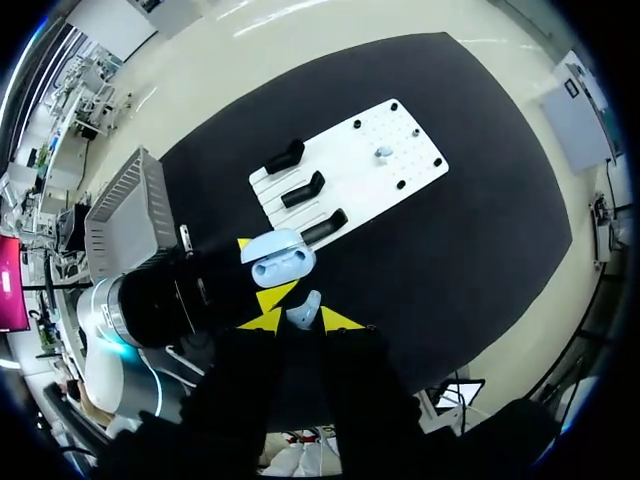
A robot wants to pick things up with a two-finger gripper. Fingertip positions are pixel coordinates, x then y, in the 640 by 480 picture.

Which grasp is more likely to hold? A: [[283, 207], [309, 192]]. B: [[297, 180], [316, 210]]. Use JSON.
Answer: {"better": "B", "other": "finger_hits_object"}

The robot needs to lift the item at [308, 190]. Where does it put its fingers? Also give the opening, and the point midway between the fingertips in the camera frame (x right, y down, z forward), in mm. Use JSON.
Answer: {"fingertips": [[299, 183], [313, 206]], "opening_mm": 41, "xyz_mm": [-3, -57, 307]}

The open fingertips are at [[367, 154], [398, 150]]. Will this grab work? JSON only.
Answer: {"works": true}

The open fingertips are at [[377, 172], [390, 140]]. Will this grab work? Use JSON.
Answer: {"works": true}

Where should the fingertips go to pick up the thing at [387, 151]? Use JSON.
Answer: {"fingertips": [[369, 149], [397, 159]]}

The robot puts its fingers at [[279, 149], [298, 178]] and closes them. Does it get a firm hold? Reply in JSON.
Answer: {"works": true}

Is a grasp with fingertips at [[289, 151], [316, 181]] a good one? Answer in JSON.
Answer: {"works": false, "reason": "blocked"}

